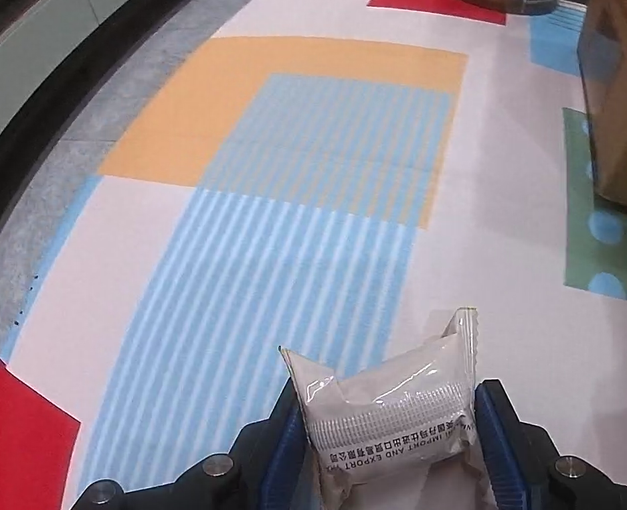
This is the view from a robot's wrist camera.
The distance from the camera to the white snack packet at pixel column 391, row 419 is 9 cm.
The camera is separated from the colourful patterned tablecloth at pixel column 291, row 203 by 17 cm.
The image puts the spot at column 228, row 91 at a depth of 22 cm.
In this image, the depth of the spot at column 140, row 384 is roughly 14 cm.
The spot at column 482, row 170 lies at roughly 16 cm from the camera.
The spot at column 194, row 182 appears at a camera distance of 19 cm.
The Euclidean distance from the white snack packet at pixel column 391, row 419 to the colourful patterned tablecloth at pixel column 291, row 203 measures 10 cm.
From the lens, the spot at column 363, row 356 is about 13 cm away.
